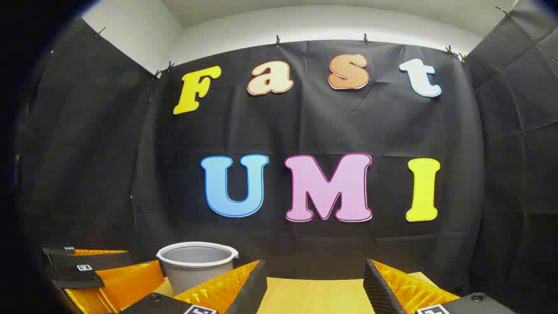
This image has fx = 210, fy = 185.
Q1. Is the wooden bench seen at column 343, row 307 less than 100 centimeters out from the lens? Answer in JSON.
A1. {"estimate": true}

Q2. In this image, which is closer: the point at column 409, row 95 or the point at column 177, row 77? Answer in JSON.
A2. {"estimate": "point at column 409, row 95"}

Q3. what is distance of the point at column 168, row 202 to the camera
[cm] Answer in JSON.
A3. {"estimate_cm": 100.5}

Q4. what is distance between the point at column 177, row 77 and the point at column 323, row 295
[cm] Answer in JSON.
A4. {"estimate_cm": 162.8}

